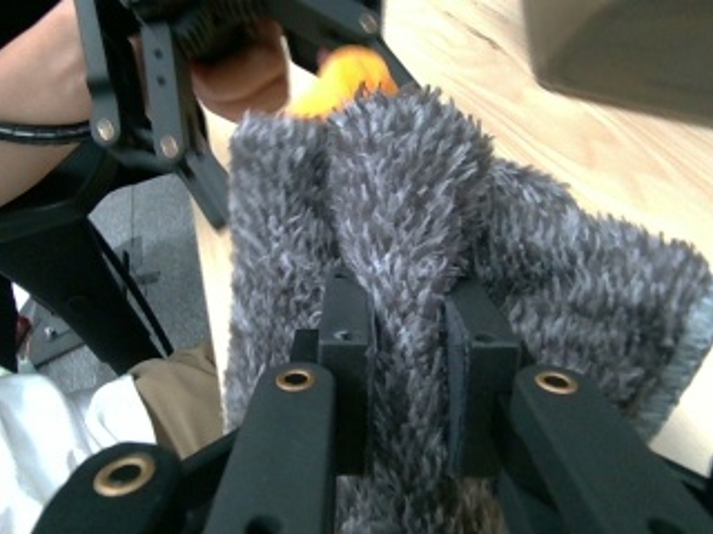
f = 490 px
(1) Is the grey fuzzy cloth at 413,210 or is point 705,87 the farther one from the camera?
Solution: point 705,87
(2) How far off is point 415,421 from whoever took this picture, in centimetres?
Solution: 8.3 centimetres
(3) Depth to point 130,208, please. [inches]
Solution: 66.3 inches
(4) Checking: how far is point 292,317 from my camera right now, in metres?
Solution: 0.095 metres
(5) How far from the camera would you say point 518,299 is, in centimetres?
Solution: 9.5 centimetres
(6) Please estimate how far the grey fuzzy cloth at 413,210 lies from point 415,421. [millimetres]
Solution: 36 millimetres
